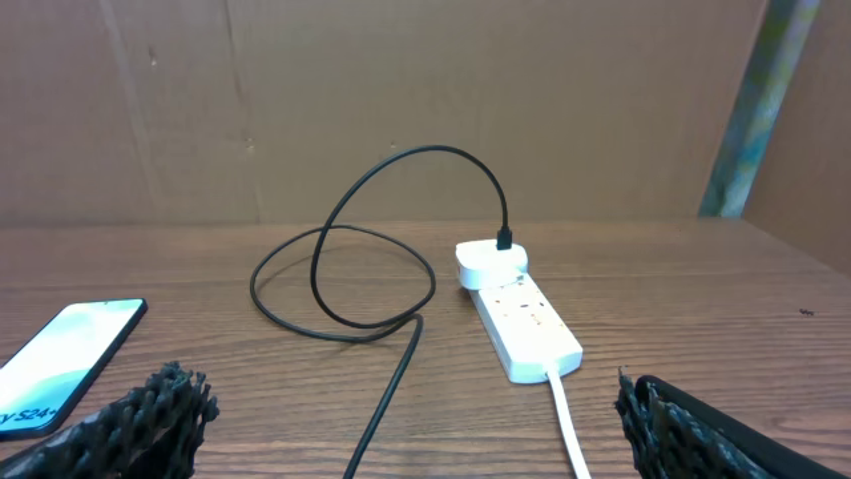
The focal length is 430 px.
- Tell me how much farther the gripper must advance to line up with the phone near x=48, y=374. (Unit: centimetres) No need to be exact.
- Approx. 19 centimetres.
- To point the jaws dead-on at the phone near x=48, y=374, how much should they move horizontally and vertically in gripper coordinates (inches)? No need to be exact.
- Left 12 inches and down 7 inches.
